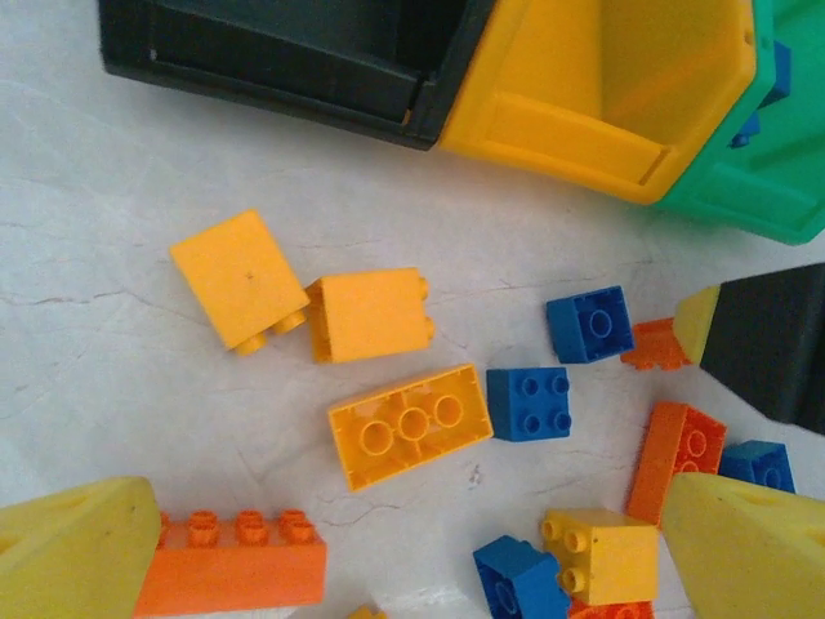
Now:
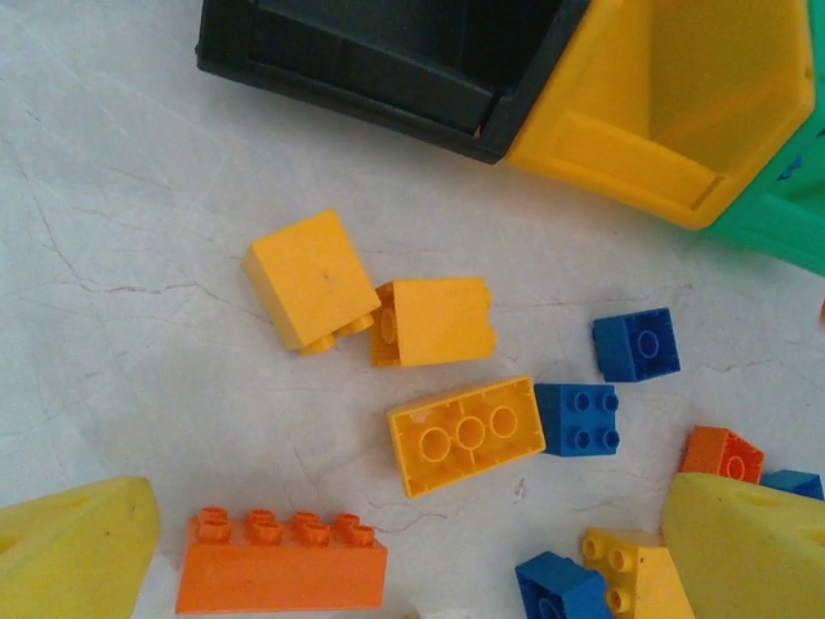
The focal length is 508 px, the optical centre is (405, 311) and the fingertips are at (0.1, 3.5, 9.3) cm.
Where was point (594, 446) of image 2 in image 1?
[545, 430]
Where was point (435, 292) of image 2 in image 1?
[365, 286]
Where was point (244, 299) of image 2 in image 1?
[178, 303]
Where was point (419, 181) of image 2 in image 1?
[357, 172]
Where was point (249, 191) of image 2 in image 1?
[178, 193]
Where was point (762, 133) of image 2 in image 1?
[705, 103]
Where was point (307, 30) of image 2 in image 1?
[213, 25]
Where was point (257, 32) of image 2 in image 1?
[160, 32]
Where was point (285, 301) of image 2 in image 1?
[207, 304]
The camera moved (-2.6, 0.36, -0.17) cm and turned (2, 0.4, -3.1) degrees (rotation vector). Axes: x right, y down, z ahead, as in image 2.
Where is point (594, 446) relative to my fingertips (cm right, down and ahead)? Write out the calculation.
Same point in image 1: (545, 430)
Lens distortion: small
Corrected for the turn = (545, 430) rotated by (-2, -0.4, 3.1) degrees = (535, 456)
Disparity in x = 535 - 594 = -59 px
Pixels from centre = 535 - 405 = 130 px
Depth = (focal length · move right - pixels from centre · move ahead) / disparity = (508 · (-2.6) - 130 · (-0.17)) / (-59) = (-1320.8 - (-22.1)) / (-59) = -1298.7 / (-59) = 22.0 cm
Right of the camera = (x - centre x) · depth / focal length = (594 - 405) · 22.0 / 508 = 8.2 cm
Down from the camera = (y - centre y) · depth / focal length = (446 - 311) · 22.0 / 508 = 5.8 cm
From the fingertips = (right, down, depth) - fingertips = (8.2, 5.8, 22.0) - (0.1, 3.5, 9.3) = (8.1, 2.3, 12.7) cm
Between the fingers? no
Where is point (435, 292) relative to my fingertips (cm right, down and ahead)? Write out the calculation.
Same point in image 1: (365, 286)
Lens distortion: small
Corrected for the turn = (365, 286) rotated by (-2, -0.4, 3.1) degrees = (362, 302)
Disparity in x = 362 - 435 = -73 px
Pixels from centre = 362 - 405 = -43 px
Depth = (focal length · move right - pixels from centre · move ahead) / disparity = (508 · (-2.6) - (-43) · (-0.17)) / (-73) = (-1320.8 - 7.31) / (-73) = -1328.11 / (-73) = 18.2 cm
Right of the camera = (x - centre x) · depth / focal length = (435 - 405) · 18.2 / 508 = 1.1 cm
Down from the camera = (y - centre y) · depth / focal length = (292 - 311) · 18.2 / 508 = -0.7 cm
From the fingertips = (right, down, depth) - fingertips = (1.1, -0.7, 18.2) - (0.1, 3.5, 9.3) = (1.0, -4.2, 8.9) cm
Between the fingers? no
